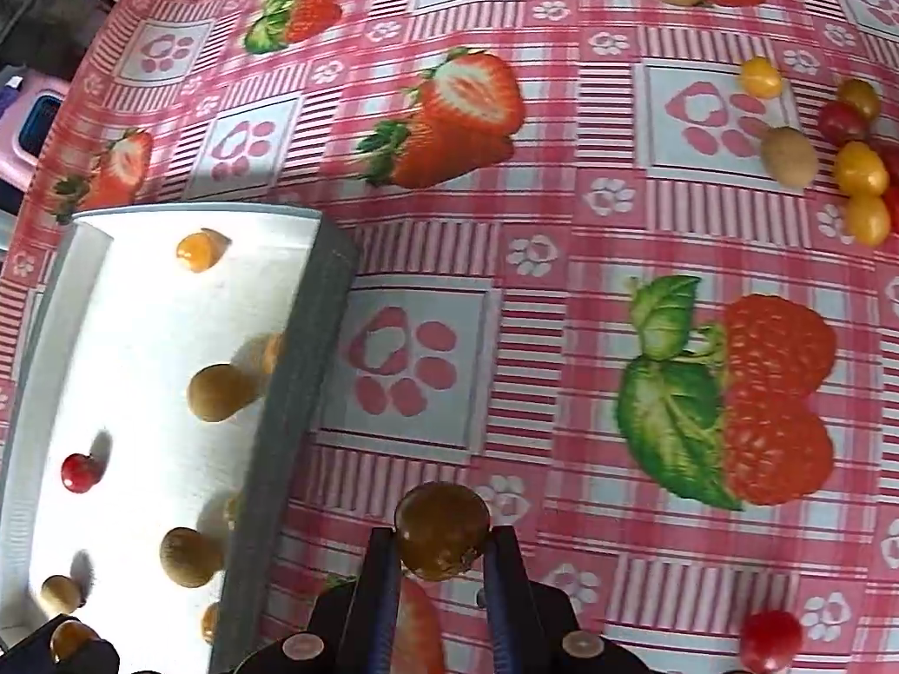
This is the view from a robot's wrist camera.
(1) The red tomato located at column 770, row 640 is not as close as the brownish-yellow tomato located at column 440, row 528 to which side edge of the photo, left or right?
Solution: left
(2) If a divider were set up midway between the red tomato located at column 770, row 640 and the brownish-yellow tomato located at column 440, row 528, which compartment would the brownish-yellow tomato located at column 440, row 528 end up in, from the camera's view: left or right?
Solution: left
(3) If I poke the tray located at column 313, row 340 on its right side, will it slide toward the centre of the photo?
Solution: no
